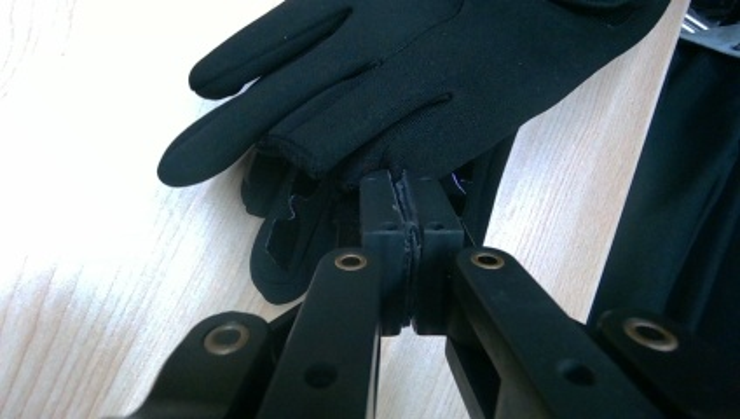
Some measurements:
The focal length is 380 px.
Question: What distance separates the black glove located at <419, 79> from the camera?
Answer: ~14.1 centimeters

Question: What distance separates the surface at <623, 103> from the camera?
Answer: ~19.1 centimeters

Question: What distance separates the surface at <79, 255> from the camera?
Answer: ~14.1 centimeters

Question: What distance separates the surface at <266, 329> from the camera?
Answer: ~6.2 centimeters

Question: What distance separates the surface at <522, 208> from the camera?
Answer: ~17.4 centimeters

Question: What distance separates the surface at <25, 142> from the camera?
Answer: ~14.3 centimeters

